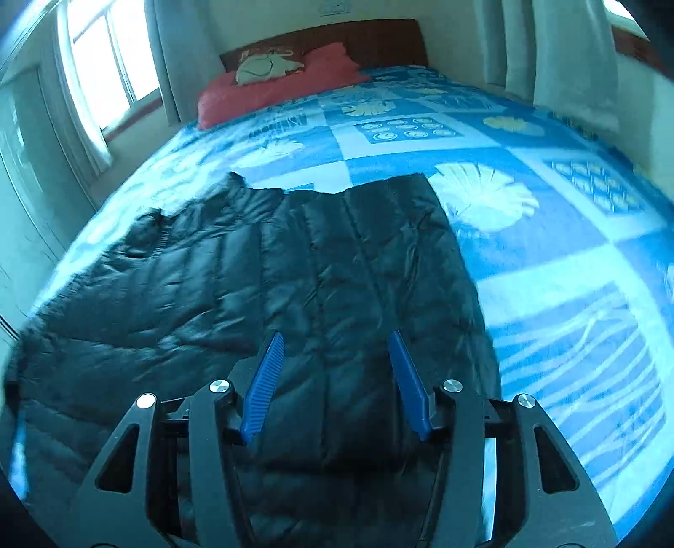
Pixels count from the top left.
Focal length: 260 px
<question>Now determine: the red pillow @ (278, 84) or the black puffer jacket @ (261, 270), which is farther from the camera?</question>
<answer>The red pillow.</answer>
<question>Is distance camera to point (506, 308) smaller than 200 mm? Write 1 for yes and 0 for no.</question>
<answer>1</answer>
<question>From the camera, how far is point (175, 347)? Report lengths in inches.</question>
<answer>5.9 in.</answer>
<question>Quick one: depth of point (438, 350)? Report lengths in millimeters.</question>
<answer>112 mm.</answer>
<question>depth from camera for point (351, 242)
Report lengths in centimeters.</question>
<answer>17.5 cm.</answer>
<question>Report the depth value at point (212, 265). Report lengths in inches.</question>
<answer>7.7 in.</answer>
